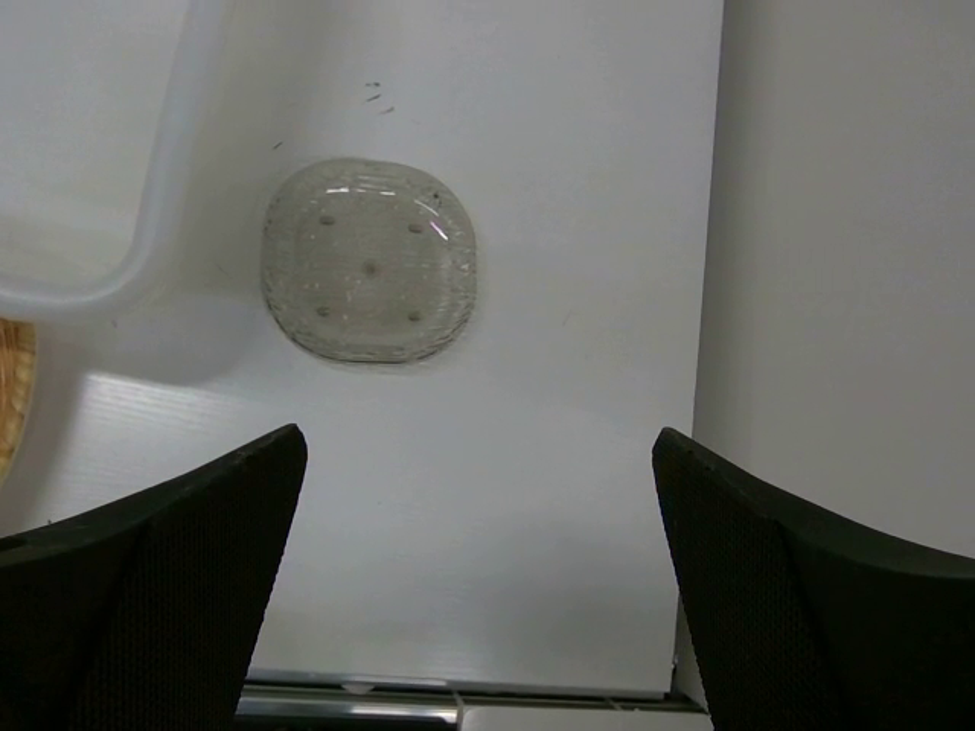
**Is the plastic bin @ (102, 76) farther from the gripper's fingertips than 83 cm, taking the shortest straight path? Answer in JSON.**
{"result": false}

**So, are my fingers currently left of the tan woven-look rounded-triangle plate @ (19, 343)? Answer in JSON.**
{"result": false}

**Picture the gripper moving 33 cm forward the way it points: would its fingertips end up past the tan woven-look rounded-triangle plate @ (19, 343)? Answer in JSON.**
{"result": true}

**On the screen, to get to the tan woven-look rounded-triangle plate @ (19, 343), which vertical direction does the plastic bin @ (102, 76) need to take? Answer in JSON.**
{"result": "down"}

